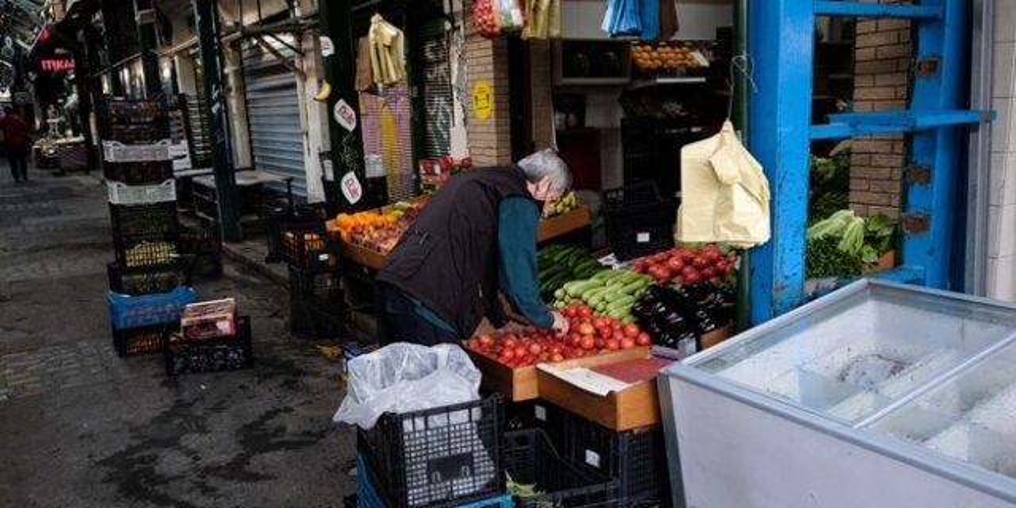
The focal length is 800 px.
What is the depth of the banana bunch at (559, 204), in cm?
723.2
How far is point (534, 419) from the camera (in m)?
4.066
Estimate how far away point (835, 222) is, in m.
4.391
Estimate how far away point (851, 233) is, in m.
4.242
